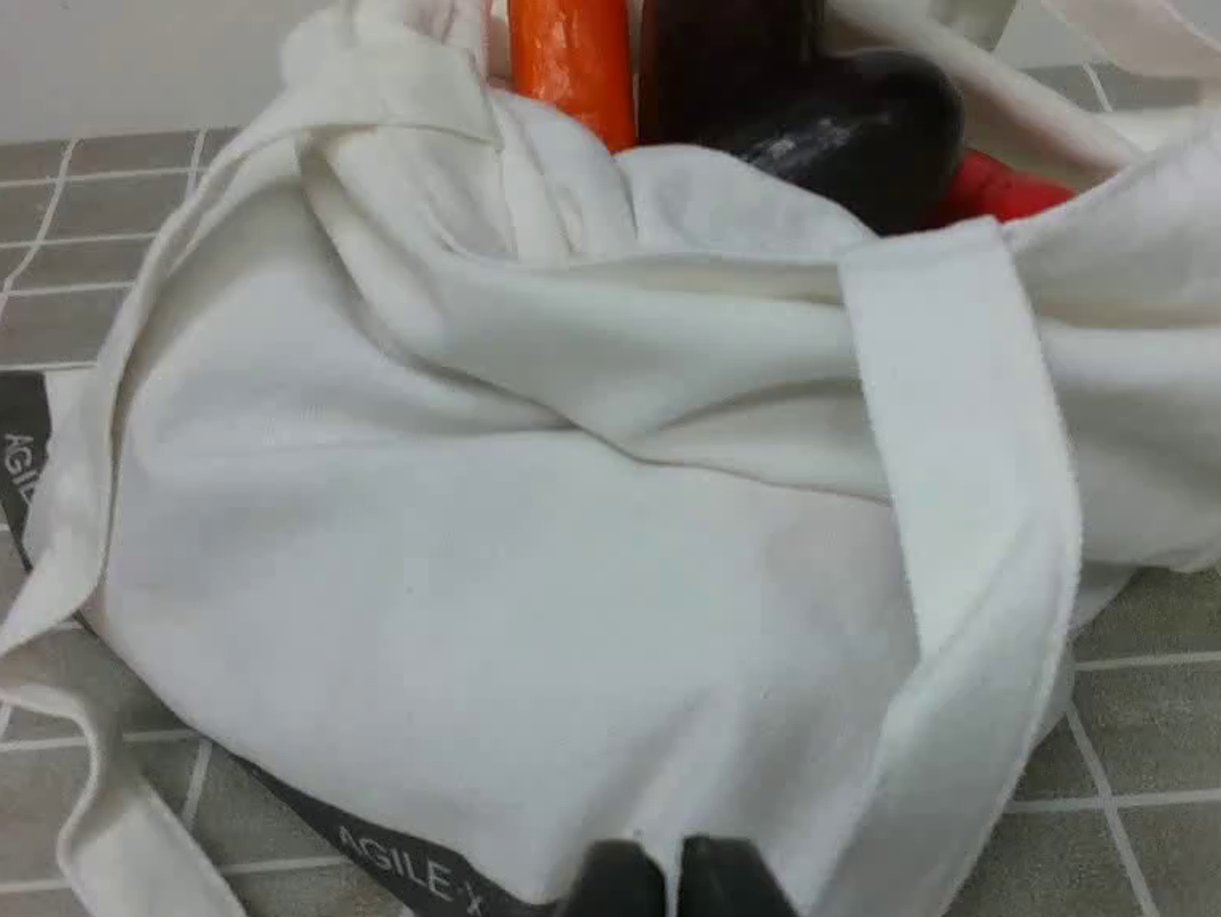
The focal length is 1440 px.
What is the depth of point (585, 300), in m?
0.240
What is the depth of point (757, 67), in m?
0.295
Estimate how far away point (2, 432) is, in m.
0.357
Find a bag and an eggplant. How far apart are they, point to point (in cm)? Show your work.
Bag: pixel (608, 493), depth ≈ 25.6 cm
Eggplant: pixel (729, 47), depth ≈ 29.6 cm
Difference across the image ≈ 9.7 cm
Depth difference = 29.6 - 25.6 = 4.0 cm
Total distance = √(difference across the image² + depth difference²) = √(9.7² + 4.0²) = 10.5 cm
